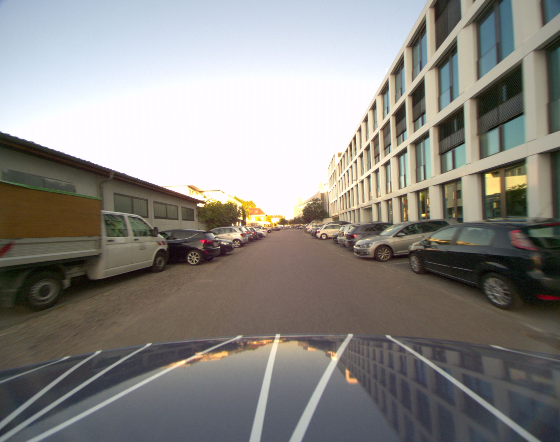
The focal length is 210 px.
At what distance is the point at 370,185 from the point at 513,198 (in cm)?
1675

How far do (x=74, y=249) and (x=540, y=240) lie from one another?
8.37m

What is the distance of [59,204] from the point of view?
400 cm

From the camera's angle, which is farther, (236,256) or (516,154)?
(236,256)

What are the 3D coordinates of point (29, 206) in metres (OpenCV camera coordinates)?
(-4.14, -0.23, 3.52)

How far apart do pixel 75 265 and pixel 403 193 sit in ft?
60.8

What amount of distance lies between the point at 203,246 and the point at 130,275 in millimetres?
2817

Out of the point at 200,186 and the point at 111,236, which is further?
the point at 200,186

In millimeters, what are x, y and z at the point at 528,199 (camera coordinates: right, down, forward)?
(8439, -712, 7376)

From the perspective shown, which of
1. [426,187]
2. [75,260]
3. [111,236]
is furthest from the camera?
[426,187]

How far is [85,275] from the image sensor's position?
15.7ft

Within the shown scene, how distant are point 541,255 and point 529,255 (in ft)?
0.42

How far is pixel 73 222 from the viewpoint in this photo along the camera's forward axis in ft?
13.9

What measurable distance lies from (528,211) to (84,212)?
12922 millimetres

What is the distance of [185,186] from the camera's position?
45003mm

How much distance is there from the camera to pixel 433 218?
42.0 ft

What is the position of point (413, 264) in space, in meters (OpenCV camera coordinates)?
(3.83, 1.26, 6.13)

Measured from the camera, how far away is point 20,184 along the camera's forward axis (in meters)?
5.94

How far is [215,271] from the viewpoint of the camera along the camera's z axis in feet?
26.0

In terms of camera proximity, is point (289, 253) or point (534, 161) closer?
point (534, 161)

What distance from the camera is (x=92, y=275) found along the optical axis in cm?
479

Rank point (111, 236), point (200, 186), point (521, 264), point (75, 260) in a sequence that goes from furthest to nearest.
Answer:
point (200, 186) → point (111, 236) → point (75, 260) → point (521, 264)

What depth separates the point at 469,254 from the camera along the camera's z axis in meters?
4.31
